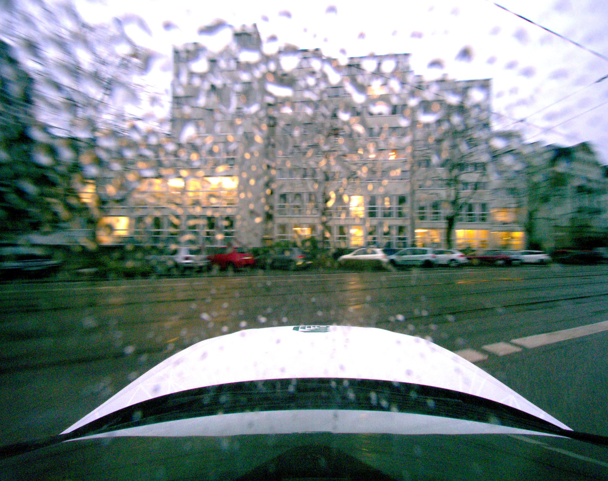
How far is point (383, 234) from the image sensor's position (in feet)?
106

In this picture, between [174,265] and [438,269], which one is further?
[438,269]

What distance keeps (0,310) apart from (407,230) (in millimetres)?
29743

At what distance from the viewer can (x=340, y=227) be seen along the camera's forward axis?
33.7m

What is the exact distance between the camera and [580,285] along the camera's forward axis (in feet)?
30.0

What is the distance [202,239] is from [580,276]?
1039 inches

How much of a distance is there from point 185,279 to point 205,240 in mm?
12481

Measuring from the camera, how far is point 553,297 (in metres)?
6.82

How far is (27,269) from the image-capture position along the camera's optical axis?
30.9ft

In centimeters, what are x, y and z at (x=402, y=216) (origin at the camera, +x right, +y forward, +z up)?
(1155, 2801, 270)

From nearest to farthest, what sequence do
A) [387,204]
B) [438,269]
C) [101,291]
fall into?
[101,291], [438,269], [387,204]

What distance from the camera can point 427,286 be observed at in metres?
8.43

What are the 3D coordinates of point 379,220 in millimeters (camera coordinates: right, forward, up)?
(8801, 28171, 2304)

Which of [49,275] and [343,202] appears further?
[343,202]

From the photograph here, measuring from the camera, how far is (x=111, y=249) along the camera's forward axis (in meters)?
20.5

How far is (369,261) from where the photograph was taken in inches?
607

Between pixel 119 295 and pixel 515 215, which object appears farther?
pixel 515 215

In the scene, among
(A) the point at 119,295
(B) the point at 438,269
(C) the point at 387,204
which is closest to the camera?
(A) the point at 119,295

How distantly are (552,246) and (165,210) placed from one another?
182 ft

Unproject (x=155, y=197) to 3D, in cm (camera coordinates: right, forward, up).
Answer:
(-1486, 2212, 397)

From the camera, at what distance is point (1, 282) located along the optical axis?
866 centimetres

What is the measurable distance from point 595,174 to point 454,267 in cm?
4891

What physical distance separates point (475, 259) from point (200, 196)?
1061 inches
